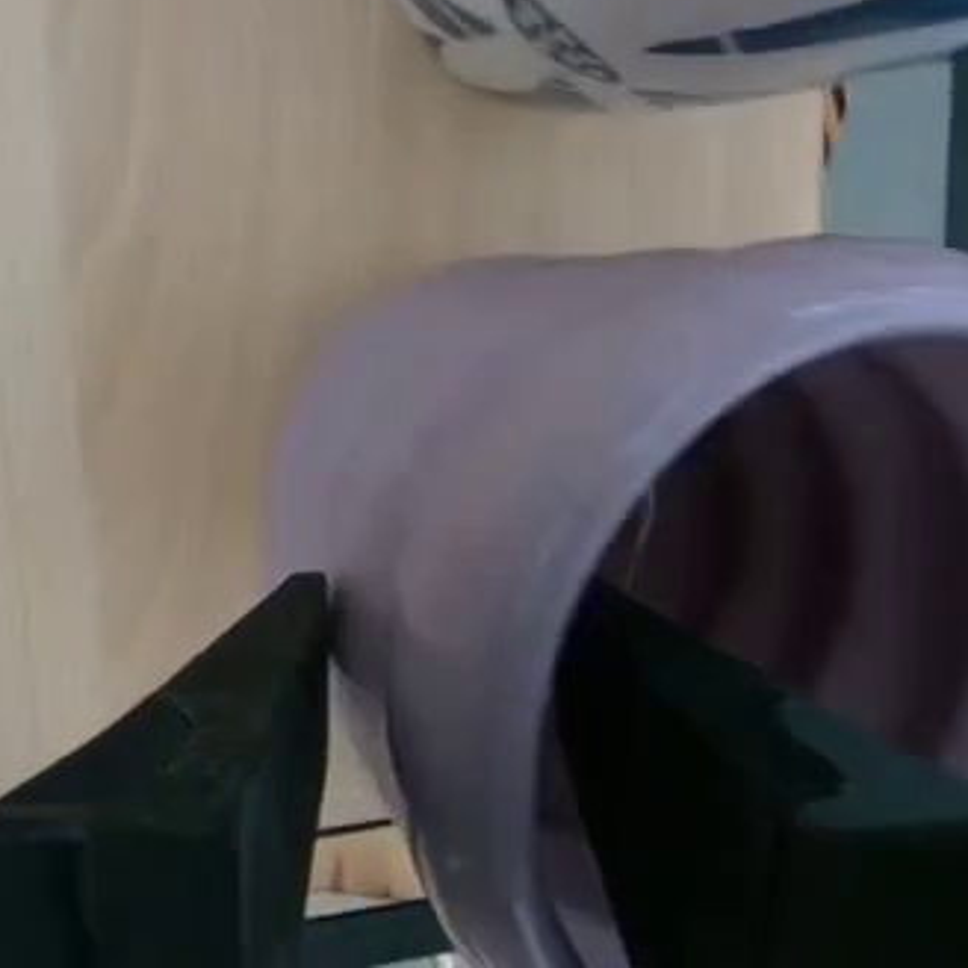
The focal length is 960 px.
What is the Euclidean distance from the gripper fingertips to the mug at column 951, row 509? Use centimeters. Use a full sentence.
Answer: The gap between the jaw tips and the mug at column 951, row 509 is about 6.9 centimeters.
